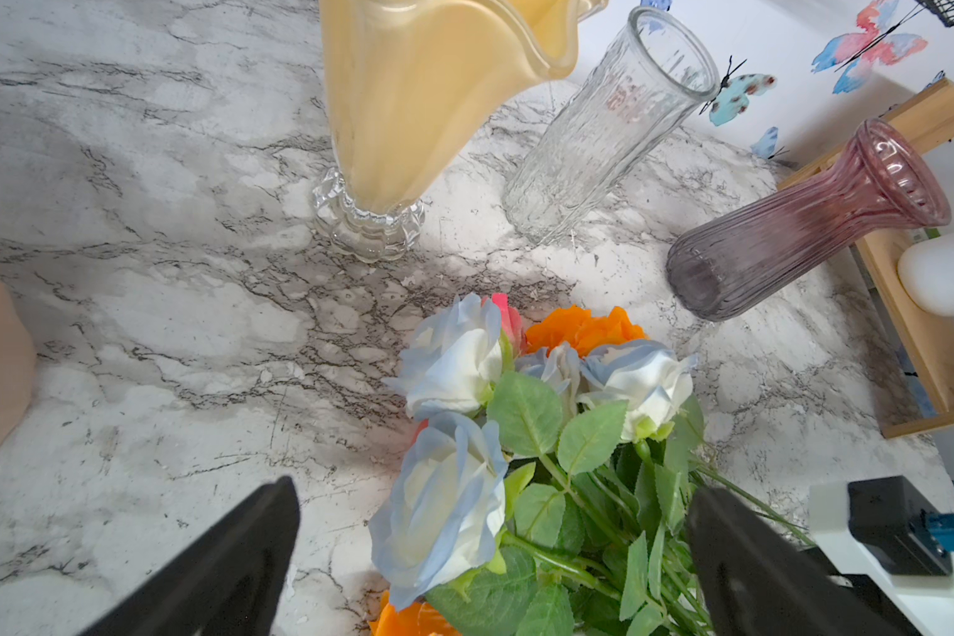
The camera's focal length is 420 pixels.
Question: In 'from the camera, the pale blue-white rose at [634, 373] is on the ___ of the pale-blue-white rose at [437, 522]', which option is correct, left or right?
1. right 2. left
Answer: 1.

Question: Which way should I push the pale blue-white rose at [634, 373] to get it farther from the pale-blue-white rose at [437, 522]: left or right, from the camera's view?
1. left 2. right
Answer: 2.

Question: With two side-by-side cameras at this spot, which would have the bigger pixel offset between views: the pale-blue-white rose at [437, 522] or the orange rose at [567, 326]?
1. the pale-blue-white rose 2. the orange rose
Answer: 1.

Question: Would a small rightward shift of the gripper, as seen by the wrist camera, take it away from or toward the orange rose at [567, 326]?
1. away from 2. toward
Answer: 2.

Question: To drag a selection box from the center of the pale-blue-white rose at [437, 522] to the center of the orange rose at [567, 326] in top-origin pixel coordinates, would the y displacement be positive or negative?
1. positive 2. negative
Answer: 2.

